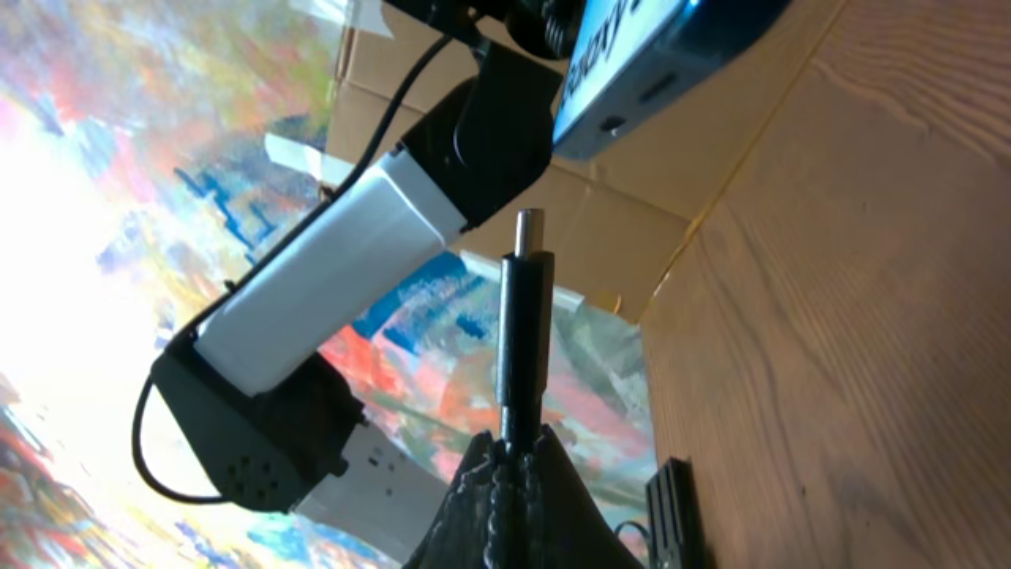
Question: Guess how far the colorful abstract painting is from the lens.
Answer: 96.0 cm from the camera.

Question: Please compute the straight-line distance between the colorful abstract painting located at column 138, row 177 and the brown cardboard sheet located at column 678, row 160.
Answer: Straight line: 97.2 cm.

